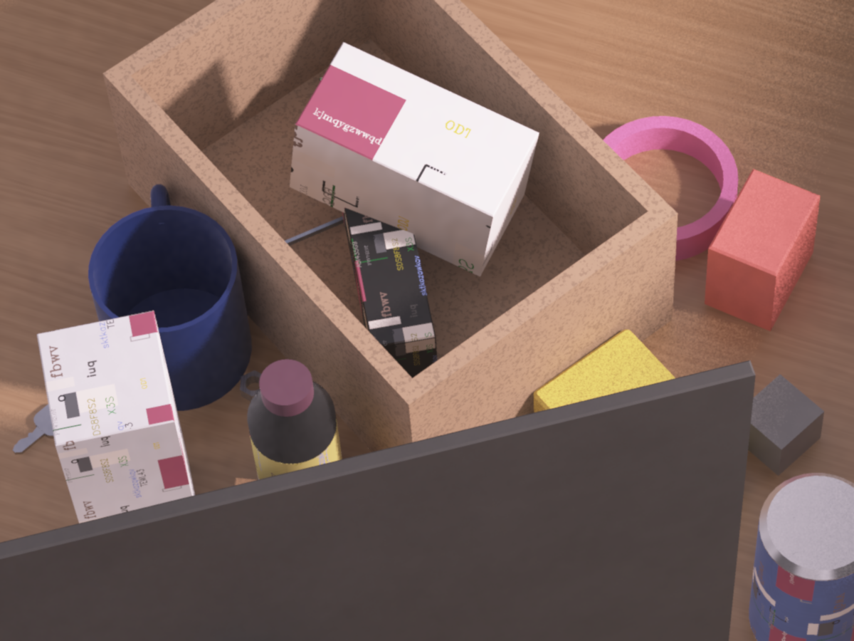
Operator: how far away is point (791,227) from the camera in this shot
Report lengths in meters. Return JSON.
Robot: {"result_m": 1.81}
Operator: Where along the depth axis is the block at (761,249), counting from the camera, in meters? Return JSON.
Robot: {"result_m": 1.81}
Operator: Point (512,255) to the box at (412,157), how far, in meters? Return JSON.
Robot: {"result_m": 0.13}
